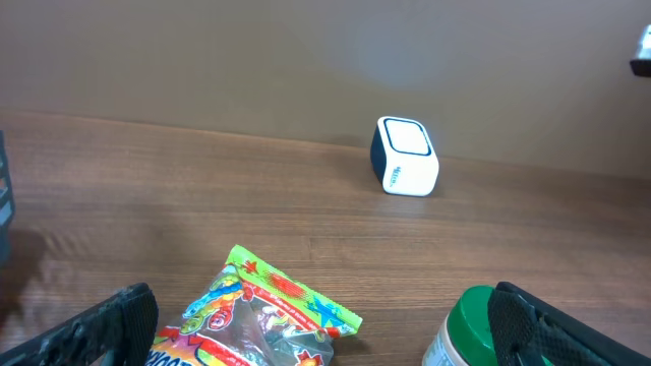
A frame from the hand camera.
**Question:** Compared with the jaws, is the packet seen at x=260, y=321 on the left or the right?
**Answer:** left

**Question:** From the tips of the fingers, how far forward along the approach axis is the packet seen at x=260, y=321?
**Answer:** about 11.8cm

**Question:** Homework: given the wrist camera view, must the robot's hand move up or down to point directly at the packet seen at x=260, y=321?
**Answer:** down

